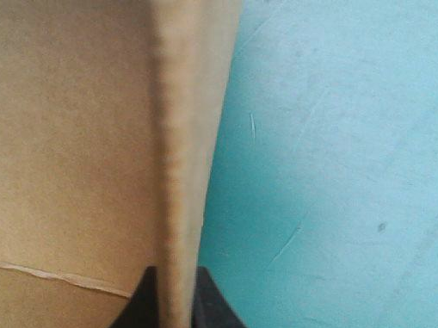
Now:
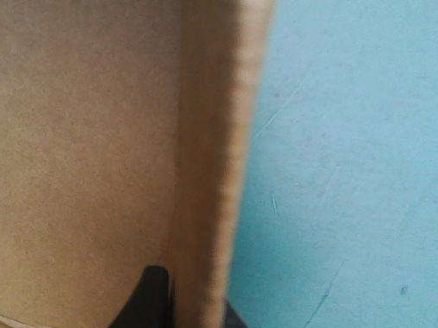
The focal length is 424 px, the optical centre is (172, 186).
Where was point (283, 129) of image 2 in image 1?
[270, 42]
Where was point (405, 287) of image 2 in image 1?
[384, 224]
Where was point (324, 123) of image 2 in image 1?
[317, 37]
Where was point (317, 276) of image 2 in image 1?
[292, 207]
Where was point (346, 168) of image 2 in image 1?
[335, 90]
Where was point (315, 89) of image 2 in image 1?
out of view
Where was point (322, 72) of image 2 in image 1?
out of view
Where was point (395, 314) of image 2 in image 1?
[370, 251]
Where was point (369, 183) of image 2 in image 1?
[359, 109]
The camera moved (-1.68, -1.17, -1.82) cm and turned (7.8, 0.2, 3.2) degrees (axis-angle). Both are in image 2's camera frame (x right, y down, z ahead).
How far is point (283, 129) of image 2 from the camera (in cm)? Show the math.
In image 1: (270, 42)
Lens distortion: small
Without the rotation = (270, 42) rotated by (-7.8, -0.2, -3.2) degrees = (259, 99)
Shift in y = 99 − 129 = -30 px
Pixels from centre = 99 − 186 = -87 px
Depth = (focal length × move down − pixels from centre × move ahead) / shift = (424 × (-1.17) − (-87) × (-1.82)) / (-30) = (-496.08 − 158.34) / (-30) = -654.42 / (-30) = 21.8 cm
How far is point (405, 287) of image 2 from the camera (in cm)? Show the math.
In image 1: (384, 224)
Lens distortion: small
Without the rotation = (384, 224) rotated by (-7.8, -0.2, -3.2) degrees = (390, 271)
Shift in y = 271 − 287 = -16 px
Pixels from centre = 271 − 186 = 85 px
Depth = (focal length × move down − pixels from centre × move ahead) / shift = (424 × (-1.17) − 85 × (-1.82)) / (-16) = (-496.08 − (-154.7)) / (-16) = -341.38 / (-16) = 21.3 cm
